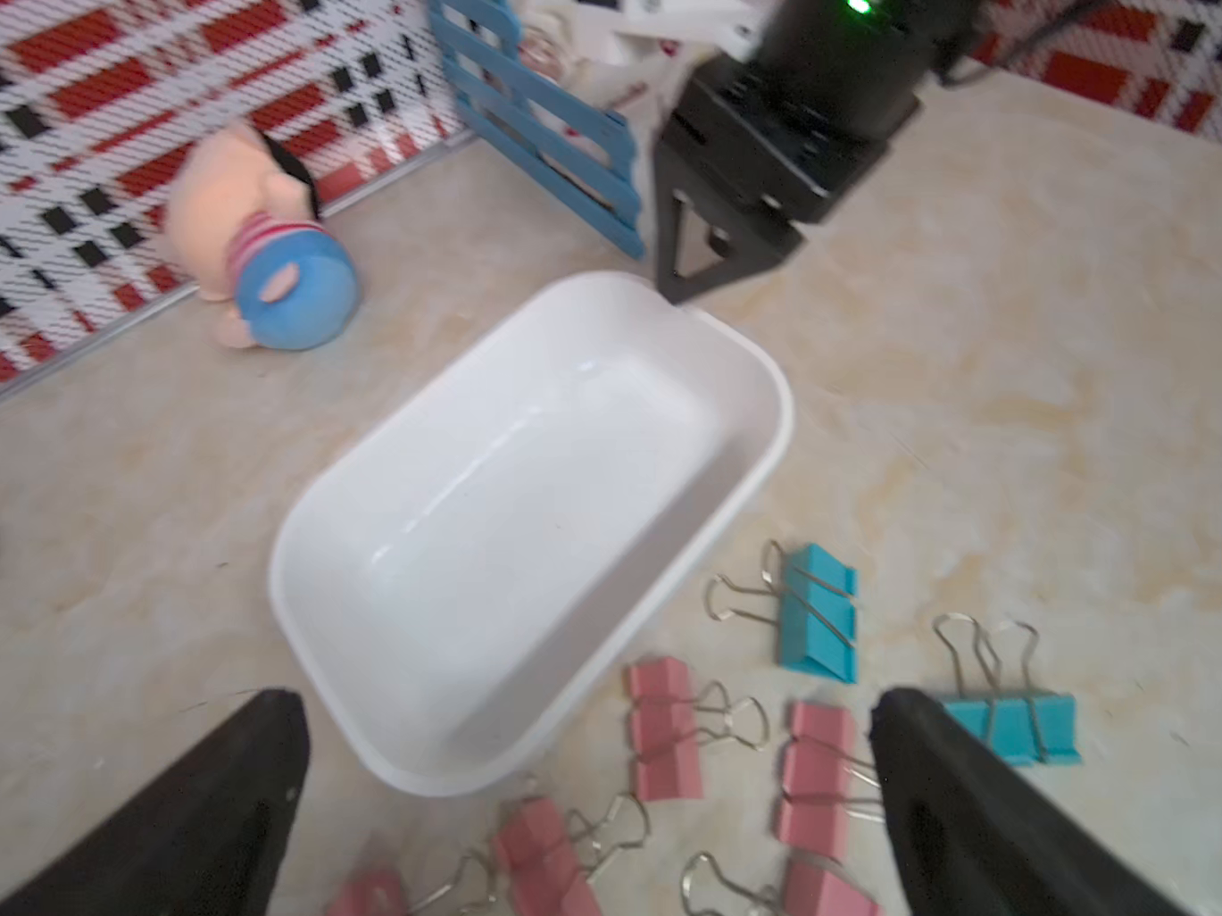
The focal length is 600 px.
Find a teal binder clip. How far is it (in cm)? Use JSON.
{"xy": [812, 582], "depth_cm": 28.0}
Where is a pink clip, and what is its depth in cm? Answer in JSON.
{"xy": [378, 891], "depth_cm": 24.2}
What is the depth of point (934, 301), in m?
0.392
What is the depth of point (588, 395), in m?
0.383
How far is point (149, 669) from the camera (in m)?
0.323
